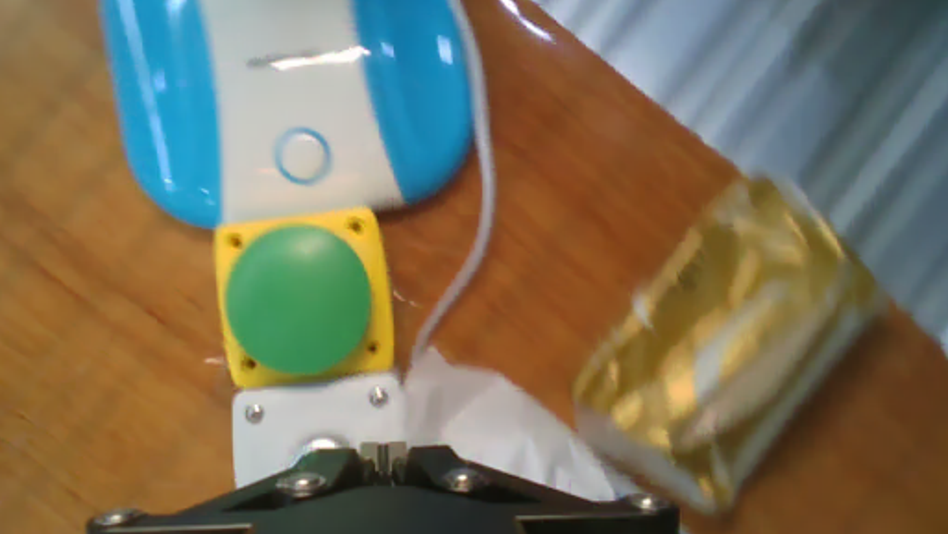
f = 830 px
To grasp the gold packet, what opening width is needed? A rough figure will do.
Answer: Around 9 cm across.
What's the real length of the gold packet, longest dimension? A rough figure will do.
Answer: I make the gold packet about 15 cm.
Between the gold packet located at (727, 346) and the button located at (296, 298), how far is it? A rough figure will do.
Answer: It comes to 20 cm.
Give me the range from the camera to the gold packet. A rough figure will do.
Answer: 38 cm from the camera.
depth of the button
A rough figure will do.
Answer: Looks like 34 cm.
